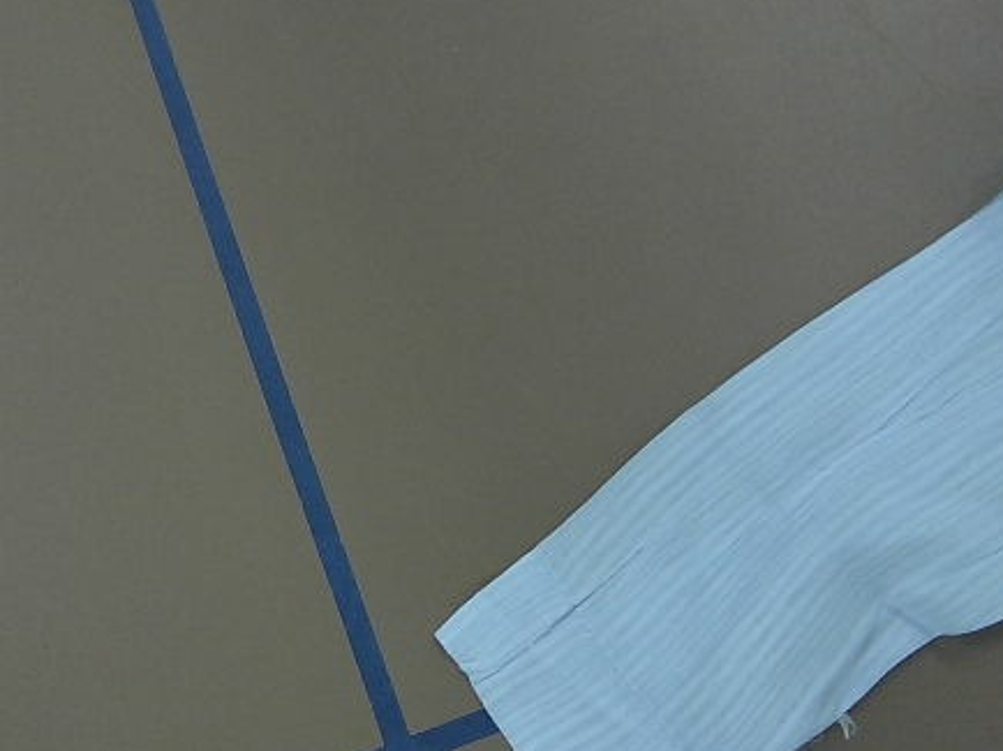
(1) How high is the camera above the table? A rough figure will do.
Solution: 40 centimetres.
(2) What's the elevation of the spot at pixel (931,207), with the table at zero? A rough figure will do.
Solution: 0 centimetres.
